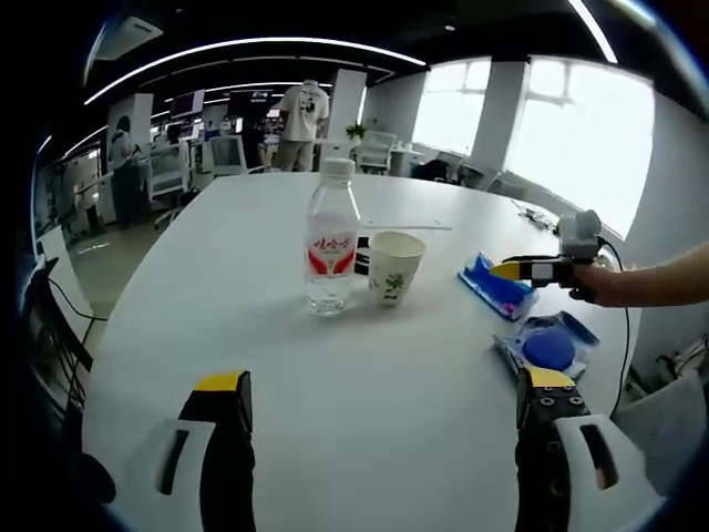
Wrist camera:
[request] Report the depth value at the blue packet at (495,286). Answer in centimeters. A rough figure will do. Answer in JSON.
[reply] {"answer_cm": 36}
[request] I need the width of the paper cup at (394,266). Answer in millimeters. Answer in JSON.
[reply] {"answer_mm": 58}
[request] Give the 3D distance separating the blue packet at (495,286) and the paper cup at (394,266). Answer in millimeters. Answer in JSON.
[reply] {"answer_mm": 205}
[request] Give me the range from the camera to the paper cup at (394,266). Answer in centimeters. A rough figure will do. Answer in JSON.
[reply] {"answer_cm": 27}
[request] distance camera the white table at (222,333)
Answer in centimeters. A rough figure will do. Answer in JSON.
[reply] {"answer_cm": 22}
